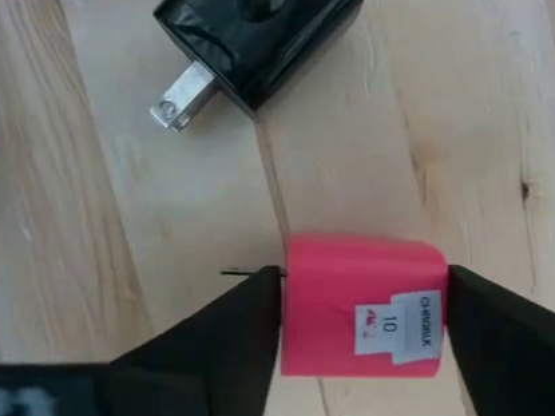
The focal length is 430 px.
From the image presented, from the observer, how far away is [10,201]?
13.2cm

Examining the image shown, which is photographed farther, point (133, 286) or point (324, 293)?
point (133, 286)

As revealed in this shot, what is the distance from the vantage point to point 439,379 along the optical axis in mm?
132

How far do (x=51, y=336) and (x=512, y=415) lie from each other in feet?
0.409

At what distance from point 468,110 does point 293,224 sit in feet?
0.209

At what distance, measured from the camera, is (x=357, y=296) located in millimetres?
98

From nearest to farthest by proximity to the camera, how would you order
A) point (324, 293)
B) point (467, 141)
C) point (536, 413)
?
point (536, 413) → point (324, 293) → point (467, 141)

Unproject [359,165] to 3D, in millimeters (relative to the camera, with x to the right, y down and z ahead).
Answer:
(25, -13, 129)

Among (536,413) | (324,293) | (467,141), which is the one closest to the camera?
(536,413)

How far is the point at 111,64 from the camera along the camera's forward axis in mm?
129

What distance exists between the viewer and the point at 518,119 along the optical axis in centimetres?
12.6

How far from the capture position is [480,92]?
0.126 meters

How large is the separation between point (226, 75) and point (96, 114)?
2.06 inches

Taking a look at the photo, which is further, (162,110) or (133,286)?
(133,286)

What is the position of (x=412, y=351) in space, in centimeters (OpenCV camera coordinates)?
(3.2, 3.4, 9.9)

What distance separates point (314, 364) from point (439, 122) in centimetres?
7.9

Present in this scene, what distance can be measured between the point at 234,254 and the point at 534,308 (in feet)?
0.270

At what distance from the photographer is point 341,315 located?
0.099 m

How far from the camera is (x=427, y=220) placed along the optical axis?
0.424 ft

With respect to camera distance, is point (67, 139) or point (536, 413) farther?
point (67, 139)

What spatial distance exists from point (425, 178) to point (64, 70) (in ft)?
0.358

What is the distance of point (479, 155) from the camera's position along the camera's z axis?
0.127 metres

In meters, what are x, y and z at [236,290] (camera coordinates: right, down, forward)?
(-0.008, 0.017, 0.090)
